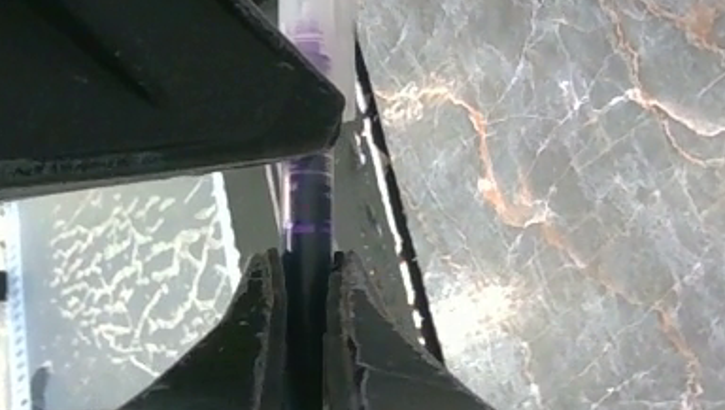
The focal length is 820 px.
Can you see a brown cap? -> No
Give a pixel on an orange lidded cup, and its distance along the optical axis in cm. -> I'd need a view that shows the orange lidded cup, and this one doesn't.
Tell me the distance from the viewpoint to the spot at pixel (418, 325). I need it in cm. Roughly is fine. -> 32 centimetres
